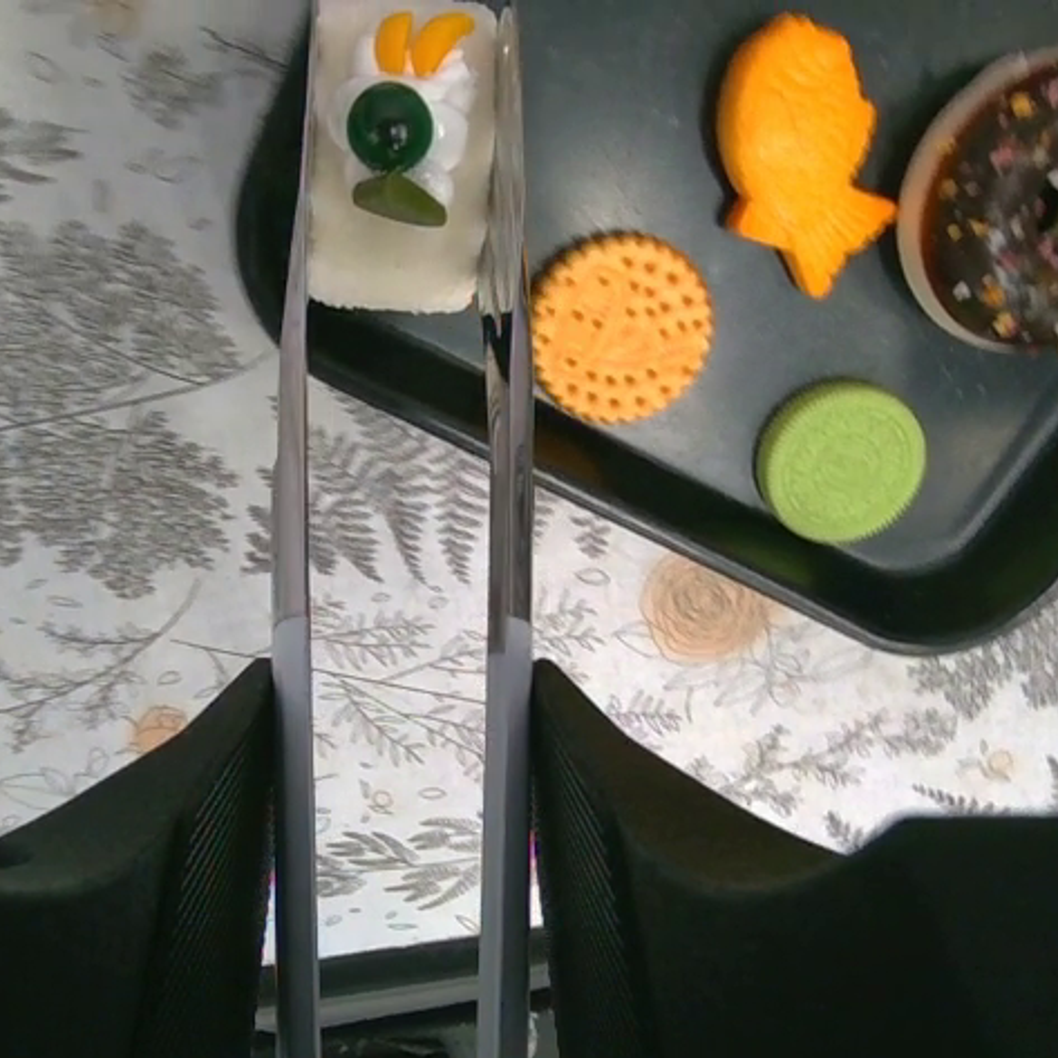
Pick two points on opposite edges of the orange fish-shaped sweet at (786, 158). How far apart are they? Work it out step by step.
Actual size ~ 3.5 cm
Endpoints: (728, 170), (868, 142)
Apparent size = sqrt((868 - 728)**2 + (170 - 142)**2) = 143 px
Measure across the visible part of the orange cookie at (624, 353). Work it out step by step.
Actual size ~ 4.6 cm
Endpoints: (616, 235), (629, 418)
Apparent size = sqrt((629 - 616)**2 + (418 - 235)**2) = 183 px
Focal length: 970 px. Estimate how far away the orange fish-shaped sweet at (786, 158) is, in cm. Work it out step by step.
Distance from the camera = focal length * actual size / apparent size = 970 * 3.5 / 143 = 23.7 cm
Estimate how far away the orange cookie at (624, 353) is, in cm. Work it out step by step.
Distance from the camera = focal length * actual size / apparent size = 970 * 4.6 / 183 = 24.4 cm
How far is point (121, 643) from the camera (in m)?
0.292
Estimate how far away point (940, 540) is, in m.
0.278
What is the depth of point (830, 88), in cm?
22.0
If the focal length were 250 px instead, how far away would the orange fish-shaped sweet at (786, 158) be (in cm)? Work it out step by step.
Distance from the camera = focal length * actual size / apparent size = 250 * 3.5 / 143 = 6.1 cm
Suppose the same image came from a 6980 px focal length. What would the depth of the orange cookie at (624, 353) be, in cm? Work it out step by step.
Distance from the camera = focal length * actual size / apparent size = 6980 * 4.6 / 183 = 175.5 cm
